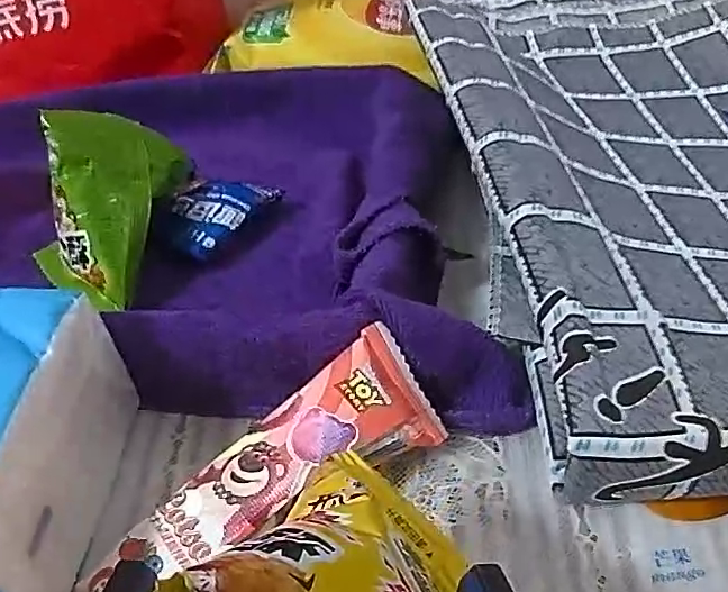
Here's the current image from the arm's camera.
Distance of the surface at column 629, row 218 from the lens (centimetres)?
Around 24.0 centimetres.
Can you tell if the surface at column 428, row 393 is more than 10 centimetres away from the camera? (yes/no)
Yes.
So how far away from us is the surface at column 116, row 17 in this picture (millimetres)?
Around 349 millimetres.
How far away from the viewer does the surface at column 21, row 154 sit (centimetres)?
Around 37.8 centimetres.
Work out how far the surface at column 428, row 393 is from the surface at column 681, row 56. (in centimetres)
Around 26.8 centimetres.
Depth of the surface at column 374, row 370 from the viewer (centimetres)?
Around 19.1 centimetres.
